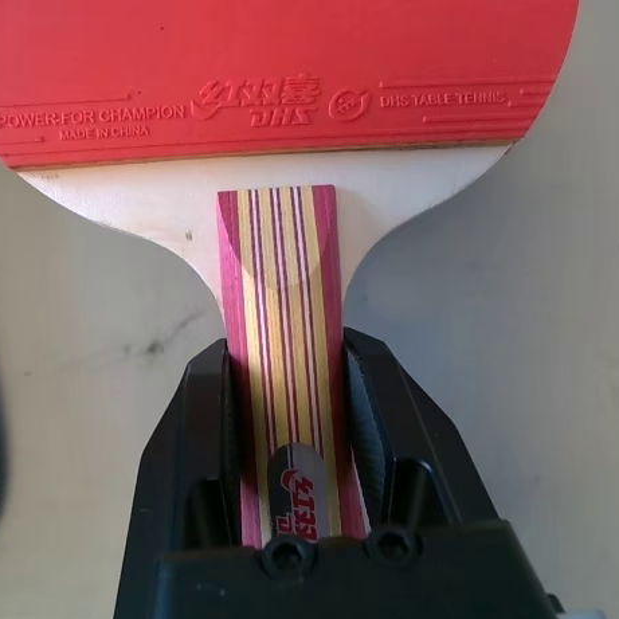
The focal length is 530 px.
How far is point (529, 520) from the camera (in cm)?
15.1
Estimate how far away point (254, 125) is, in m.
0.106
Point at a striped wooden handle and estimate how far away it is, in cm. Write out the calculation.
Position in the image: (300, 489)
Endpoints: (233, 369), (342, 360)
Size in pixels = √((342 − 233)² + (369 − 360)²) = 109 px
Real size ≈ 2.3 cm
Distance = focal length × real size ÷ size in pixels = 530 × 2.3 ÷ 109 = 11.2 cm
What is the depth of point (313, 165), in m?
0.110
